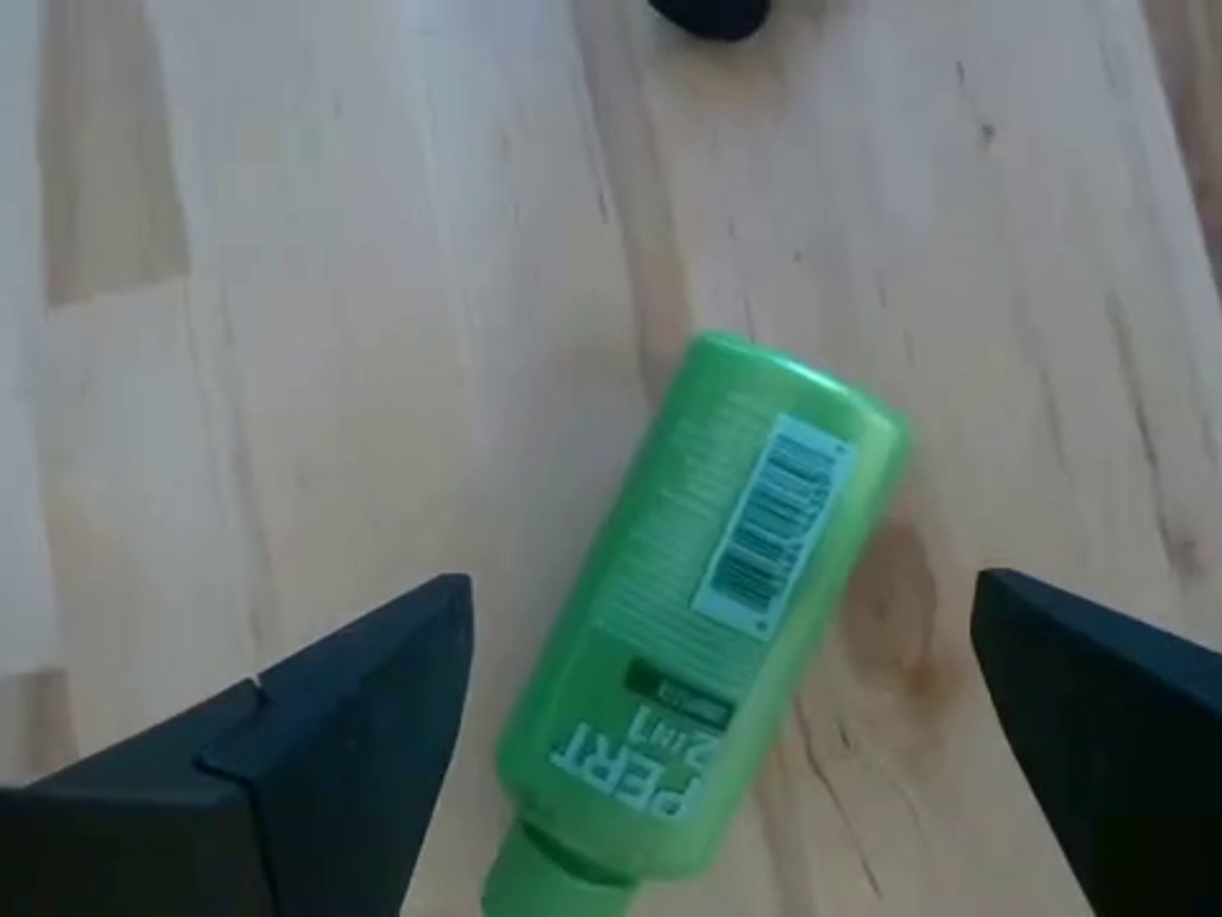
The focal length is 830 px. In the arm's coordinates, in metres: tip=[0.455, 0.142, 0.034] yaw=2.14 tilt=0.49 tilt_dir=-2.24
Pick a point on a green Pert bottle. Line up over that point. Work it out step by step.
Green Pert bottle: at (772, 454)
Where the gripper would land: (744, 597)
Offset right in the image ≈ 0.004 m
Offset up in the image ≈ 0.020 m
Image right, in the arm's axes = (cos(yaw), sin(yaw)) = (cos(2.14), sin(2.14)) = (-0.539, 0.842)
Image up, in the arm's axes = (-sin(yaw), cos(yaw)) = (-0.842, -0.539)
Move = offset right × image right + offset up × image up = 0.004 × (-0.539, 0.842) + 0.020 × (-0.842, -0.539) = (-0.019, -0.007) m
Target = tip + move = (0.455, 0.142) + (-0.019, -0.007) = (0.436, 0.135) m
Distance to move = √((-0.019)² + (-0.007)²) = 0.02025 m
Already lined up (within 0.02 m)? 0.02025 ≥ 0.02, so no
